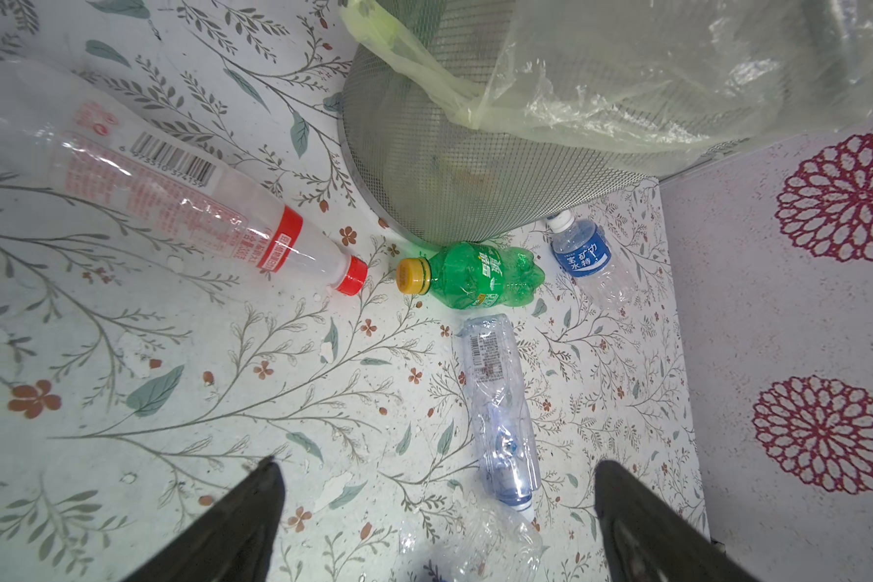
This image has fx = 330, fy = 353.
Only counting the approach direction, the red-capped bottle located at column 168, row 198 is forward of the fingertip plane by 5 inches.
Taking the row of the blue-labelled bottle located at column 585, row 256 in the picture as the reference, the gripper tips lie below it.
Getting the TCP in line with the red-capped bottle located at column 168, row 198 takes 6 inches left and 2 inches up.
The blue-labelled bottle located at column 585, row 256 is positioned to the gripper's right.
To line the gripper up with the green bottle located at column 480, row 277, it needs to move 1 inch right.
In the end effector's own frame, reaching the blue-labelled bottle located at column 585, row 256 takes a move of 7 inches right, 3 inches down and 14 inches forward.
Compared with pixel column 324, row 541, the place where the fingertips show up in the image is higher.
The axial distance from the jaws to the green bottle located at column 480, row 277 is 8 inches.
